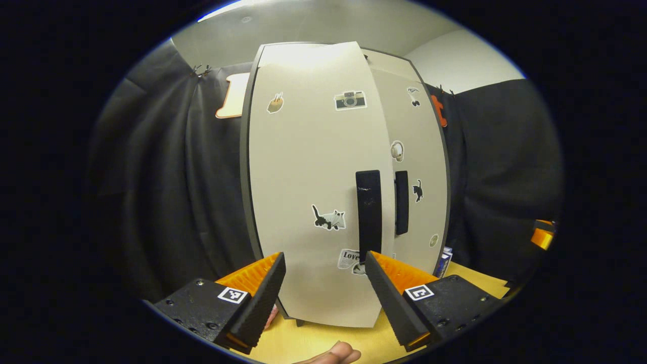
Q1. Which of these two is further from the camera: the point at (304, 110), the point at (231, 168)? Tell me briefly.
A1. The point at (231, 168) is more distant.

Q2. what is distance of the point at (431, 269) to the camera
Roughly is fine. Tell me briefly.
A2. That's 14 inches.

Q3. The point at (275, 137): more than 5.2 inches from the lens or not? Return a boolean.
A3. true

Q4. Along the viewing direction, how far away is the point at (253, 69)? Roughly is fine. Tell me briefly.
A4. Around 11 inches.

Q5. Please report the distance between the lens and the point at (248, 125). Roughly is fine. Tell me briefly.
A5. Roughly 11 inches.

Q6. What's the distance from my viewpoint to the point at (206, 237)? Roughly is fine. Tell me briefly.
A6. 20 inches from the camera.

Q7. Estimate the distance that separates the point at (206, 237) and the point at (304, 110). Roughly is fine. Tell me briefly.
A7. It comes to 26 inches.

